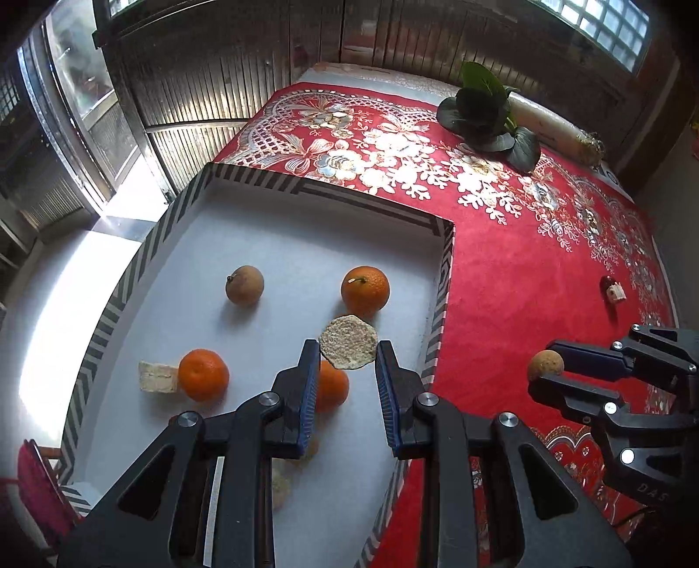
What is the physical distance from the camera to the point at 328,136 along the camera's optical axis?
0.285 meters

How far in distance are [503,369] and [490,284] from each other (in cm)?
7.5

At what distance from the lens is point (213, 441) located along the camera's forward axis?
0.062 metres

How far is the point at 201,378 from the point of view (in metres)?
0.136

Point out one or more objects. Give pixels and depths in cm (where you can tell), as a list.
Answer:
- pale chunk (158,377): 13.2 cm
- brown longan (244,284): 16.9 cm
- white radish (559,131)
- white tray (441,279)
- red embroidered cloth (501,271): 21.8 cm
- flat beige slice (348,348): 11.9 cm

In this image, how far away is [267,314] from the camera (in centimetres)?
18.5

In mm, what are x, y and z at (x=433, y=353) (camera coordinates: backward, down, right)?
(-149, 40, 51)

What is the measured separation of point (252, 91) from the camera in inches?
22.31

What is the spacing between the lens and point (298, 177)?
201mm

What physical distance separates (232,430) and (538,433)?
224mm

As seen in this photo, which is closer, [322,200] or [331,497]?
[331,497]

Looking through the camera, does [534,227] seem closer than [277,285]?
No

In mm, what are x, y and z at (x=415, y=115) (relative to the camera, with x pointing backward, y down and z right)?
(-329, -249, 102)

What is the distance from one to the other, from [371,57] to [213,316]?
0.612 meters

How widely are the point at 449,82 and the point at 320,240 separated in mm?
556

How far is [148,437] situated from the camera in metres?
0.132

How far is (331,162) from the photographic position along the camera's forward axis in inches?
10.33

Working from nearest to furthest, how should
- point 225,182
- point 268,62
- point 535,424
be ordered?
1. point 535,424
2. point 225,182
3. point 268,62
